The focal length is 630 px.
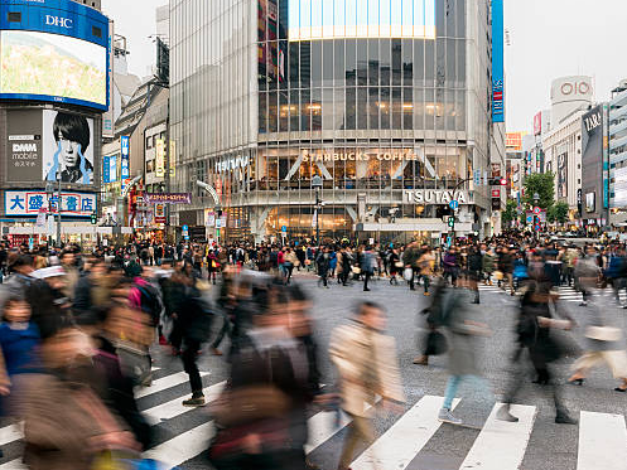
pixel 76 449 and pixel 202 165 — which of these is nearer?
pixel 76 449

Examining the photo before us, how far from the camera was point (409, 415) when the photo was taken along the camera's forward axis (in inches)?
339

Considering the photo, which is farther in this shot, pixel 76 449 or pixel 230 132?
pixel 230 132

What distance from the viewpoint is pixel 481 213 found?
2676 inches

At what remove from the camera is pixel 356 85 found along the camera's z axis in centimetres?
5733

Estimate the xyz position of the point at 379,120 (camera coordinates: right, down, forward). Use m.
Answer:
(5.93, -10.40, 57.45)

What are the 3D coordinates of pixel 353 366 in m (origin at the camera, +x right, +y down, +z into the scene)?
(0.39, 1.27, 6.09)

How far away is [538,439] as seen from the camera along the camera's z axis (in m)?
7.67

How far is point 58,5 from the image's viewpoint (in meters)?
66.1

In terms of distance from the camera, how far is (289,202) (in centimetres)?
5737

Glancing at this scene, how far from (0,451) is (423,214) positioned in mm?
52057

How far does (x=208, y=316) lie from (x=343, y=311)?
10617 mm

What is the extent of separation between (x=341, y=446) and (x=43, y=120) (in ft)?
219

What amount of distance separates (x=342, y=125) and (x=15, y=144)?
34968 mm

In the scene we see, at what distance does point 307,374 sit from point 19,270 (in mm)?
7796

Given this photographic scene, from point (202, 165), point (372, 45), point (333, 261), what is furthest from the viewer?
point (202, 165)

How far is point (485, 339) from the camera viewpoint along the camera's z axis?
14455 millimetres

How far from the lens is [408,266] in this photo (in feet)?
89.9

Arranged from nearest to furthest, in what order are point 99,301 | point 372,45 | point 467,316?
1. point 467,316
2. point 99,301
3. point 372,45

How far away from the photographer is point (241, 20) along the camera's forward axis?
202 feet

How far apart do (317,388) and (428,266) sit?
17.8 metres

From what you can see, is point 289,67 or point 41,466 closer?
point 41,466

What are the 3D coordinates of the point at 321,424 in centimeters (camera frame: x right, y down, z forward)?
(10, 246, 816)
